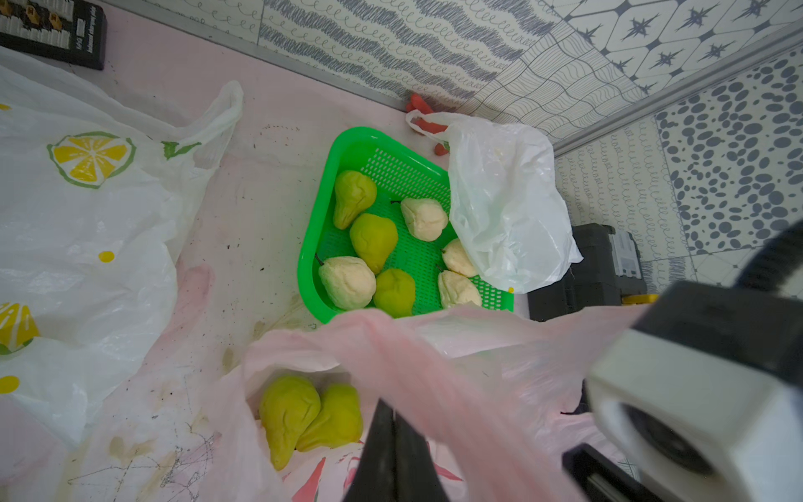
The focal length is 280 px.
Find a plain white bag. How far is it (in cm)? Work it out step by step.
Pixel: (508, 215)
Edge pixels: (471, 116), (545, 285)
Apparent size = sqrt((545 - 471)^2 + (285 - 116)^2) = 184 px
Actual size ≈ 30.7 cm
Depth = focal length * actual size / apparent size = 280 * 30.7 / 184 = 46.7 cm
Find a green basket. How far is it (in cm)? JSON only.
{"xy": [366, 150], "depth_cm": 42.4}
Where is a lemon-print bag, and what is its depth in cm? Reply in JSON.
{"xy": [104, 175], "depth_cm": 26.1}
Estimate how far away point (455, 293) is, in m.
0.495
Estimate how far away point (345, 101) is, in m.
0.510
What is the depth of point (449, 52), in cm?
49.5
